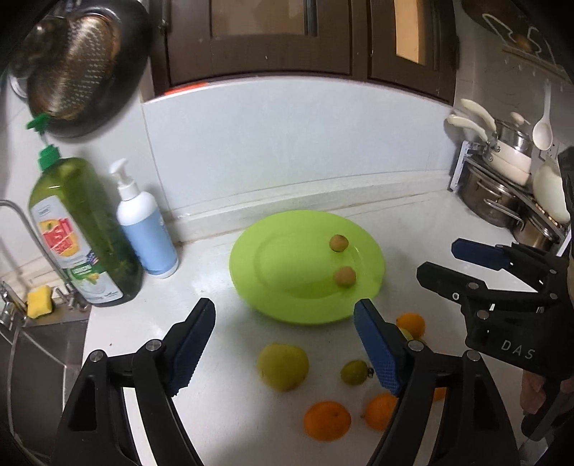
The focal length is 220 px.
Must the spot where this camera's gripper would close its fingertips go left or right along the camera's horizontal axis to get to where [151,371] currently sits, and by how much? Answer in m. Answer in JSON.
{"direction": "left", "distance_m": 0.044}

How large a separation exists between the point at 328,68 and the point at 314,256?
34.9cm

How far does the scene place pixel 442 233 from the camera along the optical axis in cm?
36.9

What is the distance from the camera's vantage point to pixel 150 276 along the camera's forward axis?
30.5 centimetres

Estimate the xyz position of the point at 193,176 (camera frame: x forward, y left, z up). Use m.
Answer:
(0.313, 0.141, 0.104)

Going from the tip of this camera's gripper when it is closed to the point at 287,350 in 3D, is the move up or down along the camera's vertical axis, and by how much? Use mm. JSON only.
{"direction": "down", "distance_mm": 61}

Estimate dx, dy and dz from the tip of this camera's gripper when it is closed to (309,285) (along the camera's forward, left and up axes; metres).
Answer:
(0.154, -0.033, -0.021)

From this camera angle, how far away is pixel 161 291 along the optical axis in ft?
0.931

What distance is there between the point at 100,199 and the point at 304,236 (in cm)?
31.1

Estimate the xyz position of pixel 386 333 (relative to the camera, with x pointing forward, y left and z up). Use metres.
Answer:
(0.079, -0.042, -0.037)

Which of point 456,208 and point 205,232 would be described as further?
point 456,208

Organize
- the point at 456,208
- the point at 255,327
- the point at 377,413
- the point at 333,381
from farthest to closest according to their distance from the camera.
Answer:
the point at 456,208 > the point at 255,327 > the point at 333,381 > the point at 377,413

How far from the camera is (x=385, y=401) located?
143mm

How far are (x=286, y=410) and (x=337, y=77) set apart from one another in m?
0.515

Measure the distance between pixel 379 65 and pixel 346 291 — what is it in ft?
1.493

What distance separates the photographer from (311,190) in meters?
0.391

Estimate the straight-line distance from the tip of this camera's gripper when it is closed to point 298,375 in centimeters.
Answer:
9.2

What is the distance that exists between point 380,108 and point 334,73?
0.366ft

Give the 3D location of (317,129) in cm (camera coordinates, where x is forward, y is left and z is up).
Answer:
(32.6, -5.4, 18.8)

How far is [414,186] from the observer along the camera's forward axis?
18.20 inches

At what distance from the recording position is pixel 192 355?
7.8 centimetres

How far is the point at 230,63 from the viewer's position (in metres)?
0.265

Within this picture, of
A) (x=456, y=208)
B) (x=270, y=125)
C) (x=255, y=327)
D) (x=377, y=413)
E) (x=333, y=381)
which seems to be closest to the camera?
(x=377, y=413)

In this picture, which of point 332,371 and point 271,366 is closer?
point 271,366

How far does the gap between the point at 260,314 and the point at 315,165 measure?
263mm

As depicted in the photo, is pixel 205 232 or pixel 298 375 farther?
pixel 205 232

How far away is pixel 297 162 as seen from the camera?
1.170 feet
